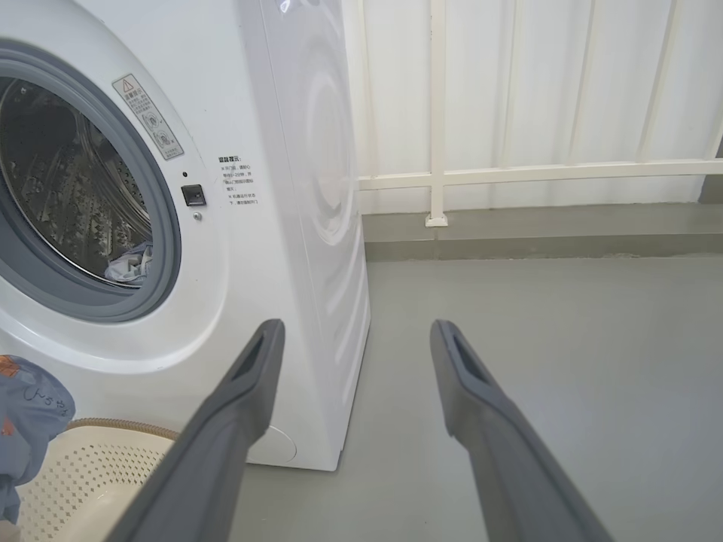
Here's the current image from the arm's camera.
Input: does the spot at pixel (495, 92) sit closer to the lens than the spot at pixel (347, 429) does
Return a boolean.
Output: false
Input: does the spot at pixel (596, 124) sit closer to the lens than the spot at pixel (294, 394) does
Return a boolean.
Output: false
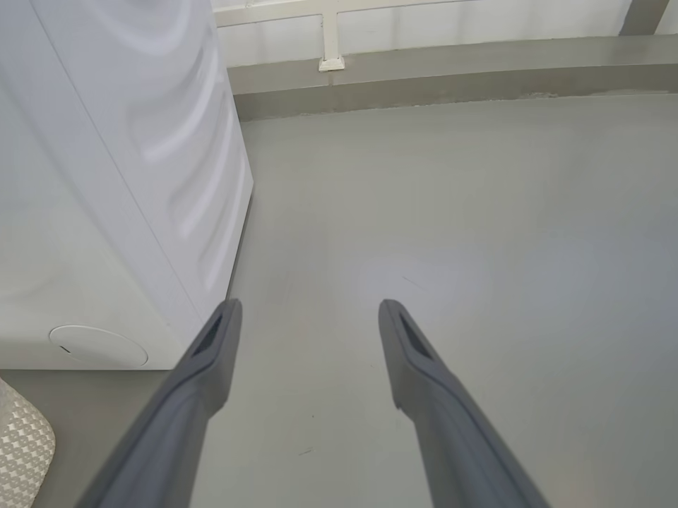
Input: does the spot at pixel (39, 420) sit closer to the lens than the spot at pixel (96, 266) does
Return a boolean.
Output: false
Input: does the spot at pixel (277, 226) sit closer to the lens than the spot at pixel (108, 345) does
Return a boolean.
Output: false
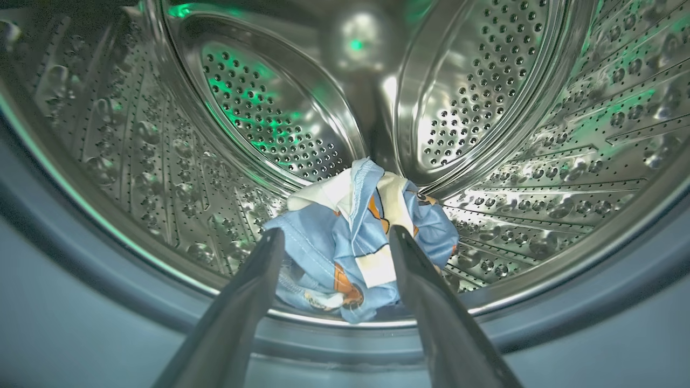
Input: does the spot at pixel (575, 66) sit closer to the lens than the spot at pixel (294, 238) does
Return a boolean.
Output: false
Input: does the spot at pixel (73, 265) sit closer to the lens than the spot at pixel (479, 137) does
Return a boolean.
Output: true
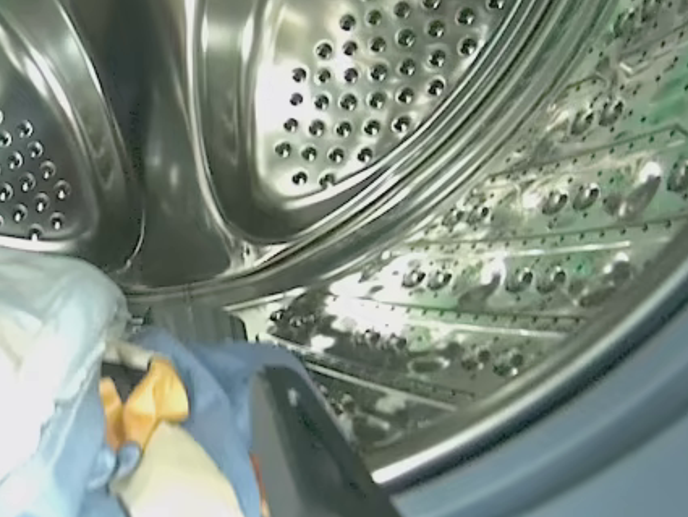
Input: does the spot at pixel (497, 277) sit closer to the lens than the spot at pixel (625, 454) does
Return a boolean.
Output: false
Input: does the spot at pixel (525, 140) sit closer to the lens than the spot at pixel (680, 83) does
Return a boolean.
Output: false
